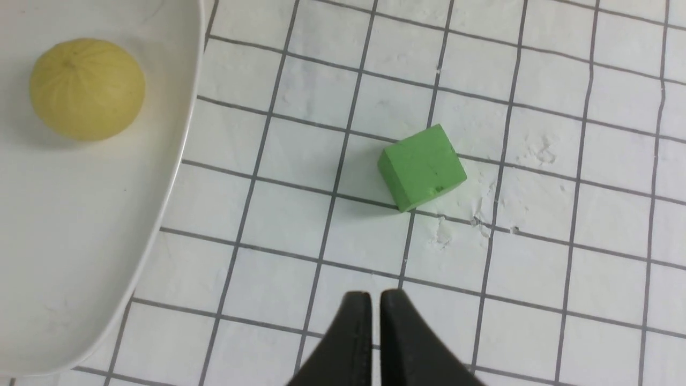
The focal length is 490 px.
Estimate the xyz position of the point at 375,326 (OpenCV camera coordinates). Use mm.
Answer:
(12, 69, 269)

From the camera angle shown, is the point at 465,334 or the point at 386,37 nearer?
the point at 465,334

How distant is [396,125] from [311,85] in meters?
0.058

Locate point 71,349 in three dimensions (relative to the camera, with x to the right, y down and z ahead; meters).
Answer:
(-0.141, 0.074, 0.244)

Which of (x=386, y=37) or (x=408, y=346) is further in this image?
(x=386, y=37)

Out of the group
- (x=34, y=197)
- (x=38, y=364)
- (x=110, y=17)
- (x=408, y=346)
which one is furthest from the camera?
(x=110, y=17)

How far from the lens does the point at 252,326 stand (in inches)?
10.60

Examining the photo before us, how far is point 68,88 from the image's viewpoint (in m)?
0.244

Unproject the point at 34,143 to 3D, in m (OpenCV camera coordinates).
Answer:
(-0.180, -0.033, 0.276)

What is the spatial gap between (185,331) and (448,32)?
0.240 meters

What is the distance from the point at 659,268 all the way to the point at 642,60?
0.442 ft

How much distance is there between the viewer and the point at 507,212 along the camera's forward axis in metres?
0.292

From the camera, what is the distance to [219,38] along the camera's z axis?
30.2cm

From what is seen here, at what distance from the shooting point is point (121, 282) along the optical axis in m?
0.254

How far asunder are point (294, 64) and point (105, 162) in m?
0.124

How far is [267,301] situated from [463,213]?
0.125 metres

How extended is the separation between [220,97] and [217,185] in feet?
0.180

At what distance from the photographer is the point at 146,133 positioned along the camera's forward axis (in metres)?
0.280

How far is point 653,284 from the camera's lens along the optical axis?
0.948ft

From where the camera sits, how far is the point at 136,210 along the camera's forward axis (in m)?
0.271

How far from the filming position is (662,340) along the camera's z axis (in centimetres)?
28.3

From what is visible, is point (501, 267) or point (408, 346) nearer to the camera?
point (408, 346)

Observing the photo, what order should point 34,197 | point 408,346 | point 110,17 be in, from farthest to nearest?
point 110,17, point 34,197, point 408,346
